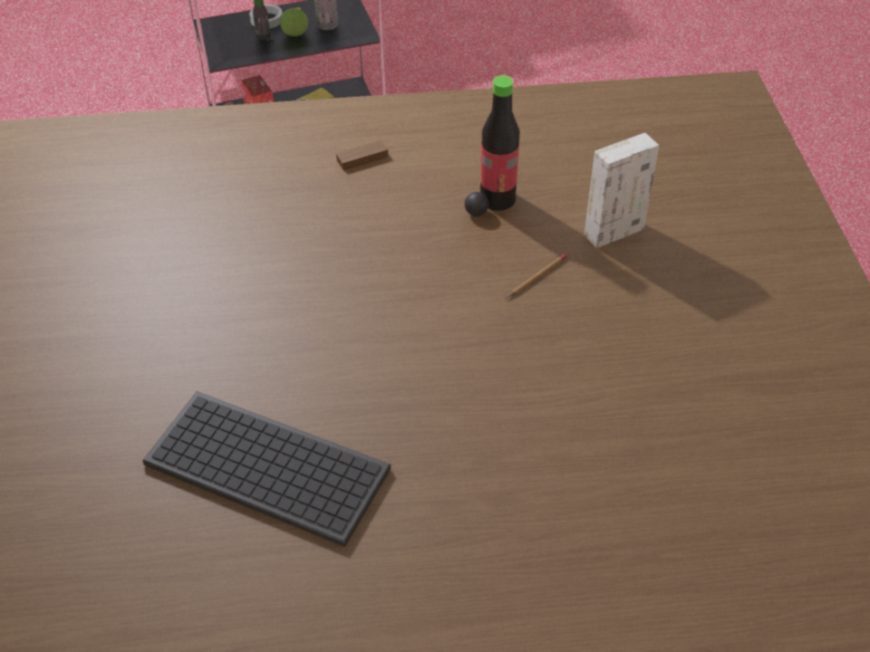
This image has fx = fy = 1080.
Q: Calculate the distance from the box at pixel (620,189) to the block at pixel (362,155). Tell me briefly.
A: Approximately 1.5 feet.
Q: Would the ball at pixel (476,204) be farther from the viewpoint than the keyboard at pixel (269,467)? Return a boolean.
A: true
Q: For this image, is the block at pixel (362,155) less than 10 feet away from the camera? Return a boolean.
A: true
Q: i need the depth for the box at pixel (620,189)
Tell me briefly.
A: About 5.4 feet.
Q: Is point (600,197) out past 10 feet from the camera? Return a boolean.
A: false
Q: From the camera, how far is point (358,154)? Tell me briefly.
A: Around 6.1 feet.
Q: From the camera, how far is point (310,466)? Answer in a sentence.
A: I'd say 4.6 feet.
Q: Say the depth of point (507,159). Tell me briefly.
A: Roughly 5.6 feet.
